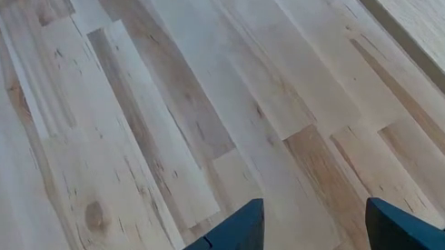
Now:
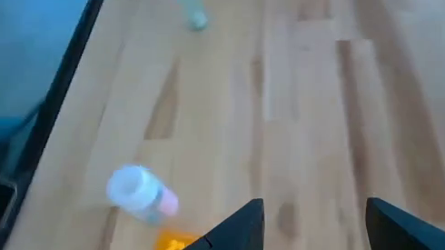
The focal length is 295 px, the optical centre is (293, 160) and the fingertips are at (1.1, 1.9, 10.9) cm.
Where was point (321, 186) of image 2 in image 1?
[116, 173]
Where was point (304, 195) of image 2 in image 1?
[104, 188]
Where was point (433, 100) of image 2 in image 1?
[186, 49]
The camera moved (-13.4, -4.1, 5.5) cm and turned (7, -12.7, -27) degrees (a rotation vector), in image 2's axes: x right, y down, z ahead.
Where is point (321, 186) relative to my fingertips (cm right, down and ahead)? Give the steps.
Same point in image 1: (116, 173)
Lens distortion: small
With the camera's turn undone = (116, 173) rotated by (-7, 12.7, 27) degrees = (198, 145)
Disparity in x = 198 − 321 = -123 px
Pixels from centre = 198 − 293 = -95 px
Depth = (focal length × move right − pixels from centre × move ahead) ÷ disparity = (295 × (-13.4) − (-95) × 5.5) ÷ (-123) = (-3953 − (-522.5)) ÷ (-123) = -3430.5 ÷ (-123) = 27.9 cm
Right of the camera = (x − centre x) × depth ÷ focal length = (321 − 293) × 27.9 ÷ 295 = 2.6 cm
Down from the camera = (y − centre y) × depth ÷ focal length = (186 − 160) × 27.9 ÷ 295 = 2.5 cm
From the fingertips = (right, down, depth) − fingertips = (2.6, 2.5, 27.9) − (1.1, 1.9, 10.9) = (1.5, 0.6, 17.0) cm
Between the fingers? no
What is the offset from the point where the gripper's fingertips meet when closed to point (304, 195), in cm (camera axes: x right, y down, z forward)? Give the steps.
Same point in image 1: (104, 188)
Lens distortion: small
With the camera's turn undone = (104, 188) rotated by (-7, 12.7, 27) degrees = (183, 153)
Disparity in x = 183 − 304 = -121 px
Pixels from centre = 183 − 293 = -110 px
Depth = (focal length × move right − pixels from centre × move ahead) ÷ disparity = (295 × (-13.4) − (-110) × 5.5) ÷ (-121) = (-3953 − (-605)) ÷ (-121) = -3348 ÷ (-121) = 27.7 cm
Right of the camera = (x − centre x) × depth ÷ focal length = (304 − 293) × 27.7 ÷ 295 = 1.0 cm
Down from the camera = (y − centre y) × depth ÷ focal length = (195 − 160) × 27.7 ÷ 295 = 3.3 cm
From the fingertips = (right, down, depth) − fingertips = (1.0, 3.3, 27.7) − (1.1, 1.9, 10.9) = (-0.1, 1.4, 16.8) cm
Between the fingers? no
